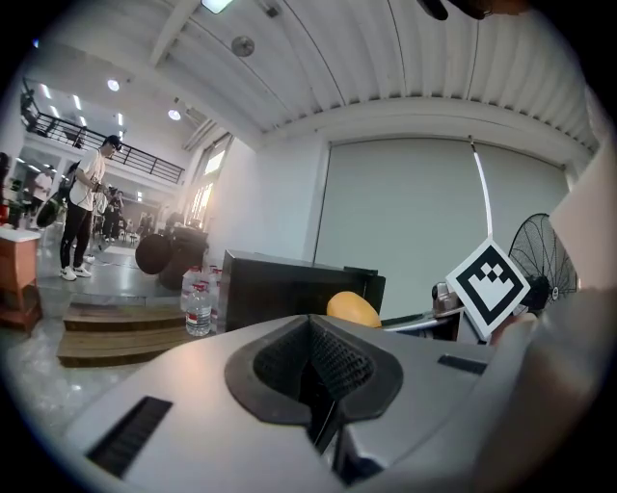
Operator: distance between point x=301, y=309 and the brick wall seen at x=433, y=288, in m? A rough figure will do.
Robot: not in frame
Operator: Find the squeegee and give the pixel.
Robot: not in the image
Operator: What's the range from the camera to point x=259, y=221, in m? A rough figure will do.
Robot: 2.0
Operator: Locate the fruit with one point.
Robot: x=354, y=311
